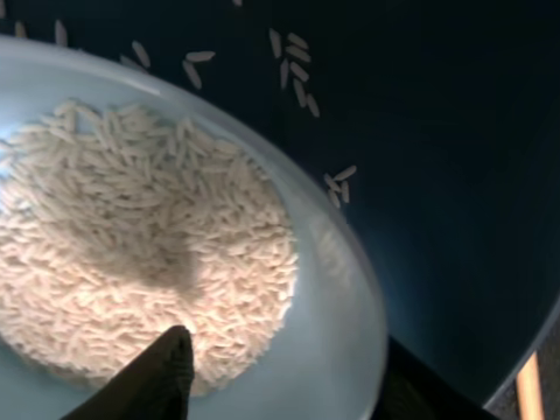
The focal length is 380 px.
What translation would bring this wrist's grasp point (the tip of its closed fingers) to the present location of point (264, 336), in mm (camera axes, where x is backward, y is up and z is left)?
(-9, -1, 2)

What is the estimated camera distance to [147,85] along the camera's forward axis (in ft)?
0.27

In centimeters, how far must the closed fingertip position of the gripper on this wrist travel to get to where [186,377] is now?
2.2

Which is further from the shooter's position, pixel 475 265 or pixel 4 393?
pixel 4 393

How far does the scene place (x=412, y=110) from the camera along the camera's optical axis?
0.09 metres

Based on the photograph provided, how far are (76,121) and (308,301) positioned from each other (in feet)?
0.23

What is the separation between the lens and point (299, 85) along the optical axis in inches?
3.75

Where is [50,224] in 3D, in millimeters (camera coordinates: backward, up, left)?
(-94, -4, 58)

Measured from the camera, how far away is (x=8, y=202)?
9.2 cm

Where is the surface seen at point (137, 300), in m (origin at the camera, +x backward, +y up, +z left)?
(-0.101, -0.024, 0.038)

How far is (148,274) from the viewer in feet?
0.33

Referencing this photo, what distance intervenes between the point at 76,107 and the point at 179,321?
6.0cm

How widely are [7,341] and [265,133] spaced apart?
0.308 ft

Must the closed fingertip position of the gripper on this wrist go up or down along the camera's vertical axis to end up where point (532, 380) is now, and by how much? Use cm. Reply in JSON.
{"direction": "down", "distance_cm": 2.4}

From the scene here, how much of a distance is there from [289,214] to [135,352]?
0.192 feet

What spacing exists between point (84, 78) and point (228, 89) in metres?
0.03

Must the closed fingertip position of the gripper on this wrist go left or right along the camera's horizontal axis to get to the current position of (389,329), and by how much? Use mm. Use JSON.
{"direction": "right", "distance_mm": 29}

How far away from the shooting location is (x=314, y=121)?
9.8 centimetres

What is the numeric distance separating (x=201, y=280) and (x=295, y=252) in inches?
1.02

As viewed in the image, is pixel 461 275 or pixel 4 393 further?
pixel 4 393

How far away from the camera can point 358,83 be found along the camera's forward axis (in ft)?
0.31

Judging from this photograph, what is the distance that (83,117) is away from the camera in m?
0.09

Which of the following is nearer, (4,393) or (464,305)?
(464,305)

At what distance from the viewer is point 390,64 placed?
92 mm

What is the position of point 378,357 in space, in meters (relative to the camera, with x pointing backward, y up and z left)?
(-0.078, -0.030, -0.020)
